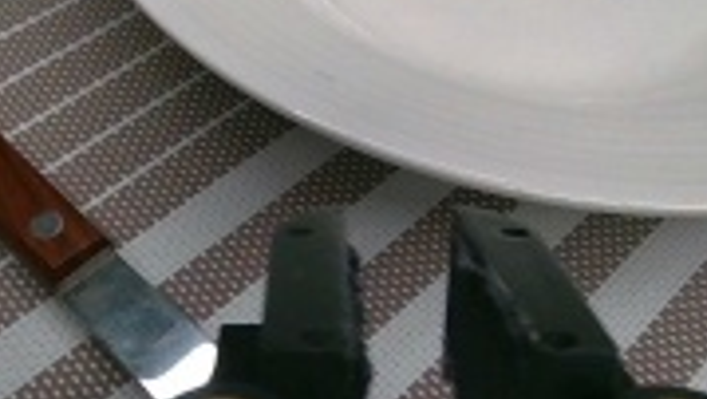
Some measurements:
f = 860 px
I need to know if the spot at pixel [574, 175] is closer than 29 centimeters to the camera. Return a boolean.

True

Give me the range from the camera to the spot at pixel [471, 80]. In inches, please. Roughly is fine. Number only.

7

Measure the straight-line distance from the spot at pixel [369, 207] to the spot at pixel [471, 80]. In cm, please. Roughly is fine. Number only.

4

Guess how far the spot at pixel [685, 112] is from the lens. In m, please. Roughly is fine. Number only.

0.15

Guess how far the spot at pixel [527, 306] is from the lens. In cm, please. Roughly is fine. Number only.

8

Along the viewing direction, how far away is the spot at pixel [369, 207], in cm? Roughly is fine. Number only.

17

